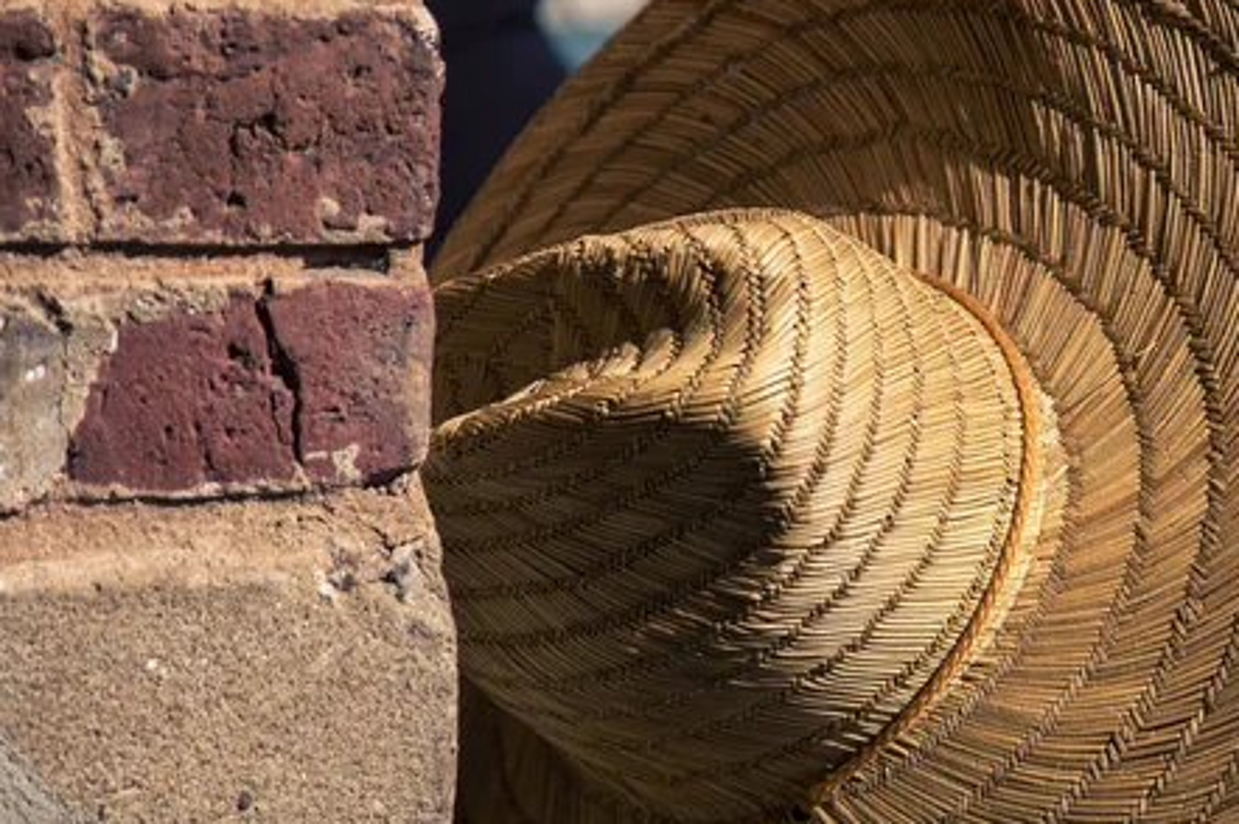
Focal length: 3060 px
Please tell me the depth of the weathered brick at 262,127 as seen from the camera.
76.2 centimeters.
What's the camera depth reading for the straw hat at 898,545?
93.3 centimeters.
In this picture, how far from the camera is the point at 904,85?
105.8 centimeters.
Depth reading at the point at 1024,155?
102.5 centimeters.
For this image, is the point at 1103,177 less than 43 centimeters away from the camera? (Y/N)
N.
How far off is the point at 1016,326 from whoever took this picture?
102.3 centimeters.
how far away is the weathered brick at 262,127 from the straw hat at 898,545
26.6 centimeters.
